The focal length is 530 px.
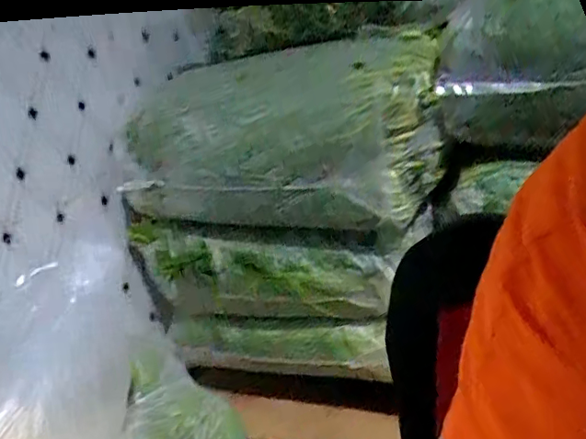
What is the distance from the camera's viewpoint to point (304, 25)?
2.824ft

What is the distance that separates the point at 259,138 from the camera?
30.53 inches

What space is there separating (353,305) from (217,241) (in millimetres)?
264

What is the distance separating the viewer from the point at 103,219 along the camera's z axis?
1.050 metres

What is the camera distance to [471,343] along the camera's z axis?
225 millimetres

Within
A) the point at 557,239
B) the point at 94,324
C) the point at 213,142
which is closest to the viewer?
the point at 557,239

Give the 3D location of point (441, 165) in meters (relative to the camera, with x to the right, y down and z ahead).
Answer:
(0.214, -0.078, 0.767)

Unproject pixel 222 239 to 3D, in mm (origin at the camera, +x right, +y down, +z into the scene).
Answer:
(-125, 35, 937)

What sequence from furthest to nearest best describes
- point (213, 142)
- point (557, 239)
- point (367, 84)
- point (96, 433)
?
point (213, 142) → point (367, 84) → point (96, 433) → point (557, 239)

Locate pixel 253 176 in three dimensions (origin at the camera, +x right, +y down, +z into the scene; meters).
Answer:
(-0.059, -0.064, 0.797)

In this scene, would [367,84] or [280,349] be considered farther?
[280,349]

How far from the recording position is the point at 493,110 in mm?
655

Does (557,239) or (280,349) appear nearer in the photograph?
(557,239)

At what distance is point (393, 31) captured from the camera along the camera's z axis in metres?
0.695

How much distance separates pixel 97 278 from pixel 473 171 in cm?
77.9

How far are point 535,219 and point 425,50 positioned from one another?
1.826ft

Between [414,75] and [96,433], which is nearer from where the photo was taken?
[96,433]

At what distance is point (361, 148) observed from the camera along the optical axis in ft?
2.326

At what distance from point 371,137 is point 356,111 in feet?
0.132

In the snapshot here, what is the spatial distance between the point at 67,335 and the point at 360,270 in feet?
2.305

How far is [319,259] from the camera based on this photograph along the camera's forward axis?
0.838 metres

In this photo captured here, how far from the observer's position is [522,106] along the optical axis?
0.635m

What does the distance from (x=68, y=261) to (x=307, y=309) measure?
494 mm
